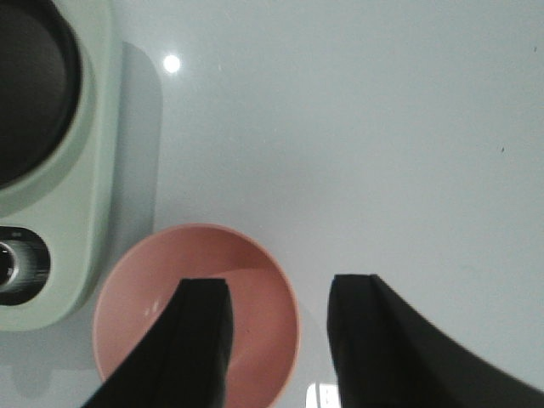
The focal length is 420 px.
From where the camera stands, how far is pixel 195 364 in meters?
0.078

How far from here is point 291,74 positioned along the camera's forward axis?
0.338 m

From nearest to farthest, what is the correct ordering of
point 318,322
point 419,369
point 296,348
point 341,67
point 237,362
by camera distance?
point 419,369, point 296,348, point 237,362, point 318,322, point 341,67

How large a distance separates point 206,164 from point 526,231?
24.5 cm

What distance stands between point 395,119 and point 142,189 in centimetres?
20.4

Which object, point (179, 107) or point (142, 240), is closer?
point (142, 240)

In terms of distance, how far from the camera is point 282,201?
32.3cm

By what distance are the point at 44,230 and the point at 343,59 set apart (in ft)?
0.826

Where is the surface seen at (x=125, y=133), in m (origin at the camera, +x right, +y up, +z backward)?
(-0.113, 0.048, -0.328)

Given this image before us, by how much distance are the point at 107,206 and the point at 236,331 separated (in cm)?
12.4

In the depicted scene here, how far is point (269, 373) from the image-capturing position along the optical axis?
26.6 centimetres

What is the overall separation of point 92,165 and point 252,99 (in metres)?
0.131

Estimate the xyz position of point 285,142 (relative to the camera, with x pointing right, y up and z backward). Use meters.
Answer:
(0.012, 0.041, -0.330)

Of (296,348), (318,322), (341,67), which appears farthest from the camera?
(341,67)

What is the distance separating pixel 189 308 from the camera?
3.79 inches

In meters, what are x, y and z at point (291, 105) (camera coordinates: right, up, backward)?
(0.018, 0.071, -0.334)

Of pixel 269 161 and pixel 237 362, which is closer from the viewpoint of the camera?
pixel 237 362

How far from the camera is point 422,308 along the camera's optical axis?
0.309 meters

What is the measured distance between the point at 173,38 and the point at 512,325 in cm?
33.9

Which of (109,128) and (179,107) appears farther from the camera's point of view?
(179,107)

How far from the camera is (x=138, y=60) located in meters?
0.341

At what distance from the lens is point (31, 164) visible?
0.270 m

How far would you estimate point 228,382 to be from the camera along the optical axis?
0.282m
